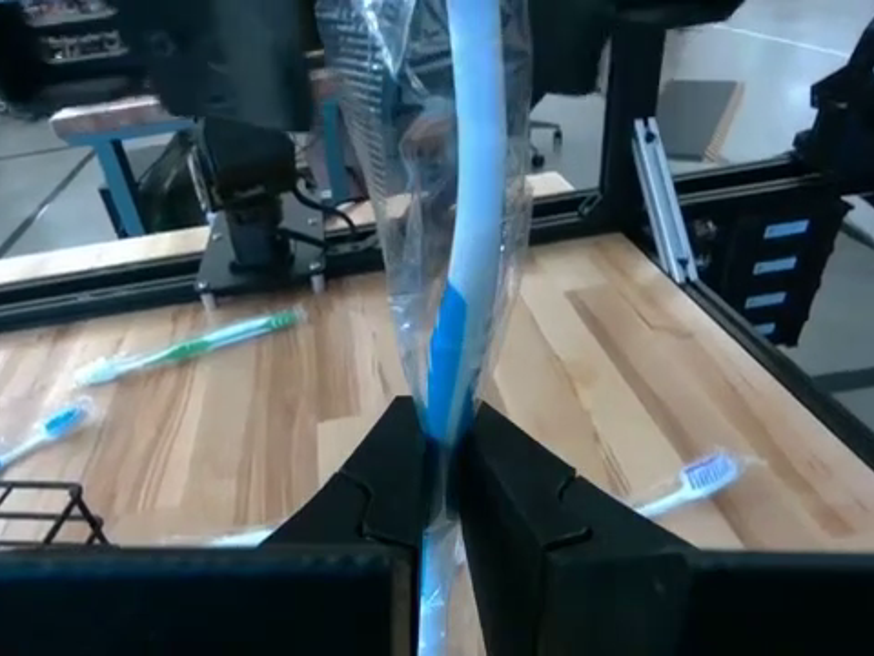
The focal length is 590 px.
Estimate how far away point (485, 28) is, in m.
0.074
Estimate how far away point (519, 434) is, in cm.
8.9
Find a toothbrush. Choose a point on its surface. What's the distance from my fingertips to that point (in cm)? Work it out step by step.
Where the fingertips would meet: pixel (440, 436), depth ~ 11.0 cm
Toothbrush: pixel (117, 367), depth ~ 49.1 cm
Ahead = object depth - fingertip depth = 49.1 - 11.0 = 38.1 cm
Right of the fingertips ~ -23.4 cm
Down from the fingertips ~ 0.9 cm
Straight-line distance = sqrt(ahead**2 + right**2 + down**2) = sqrt(38.1**2 + (-23.4)**2 + 0.9**2) = 44.7 cm
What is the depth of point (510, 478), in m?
0.074
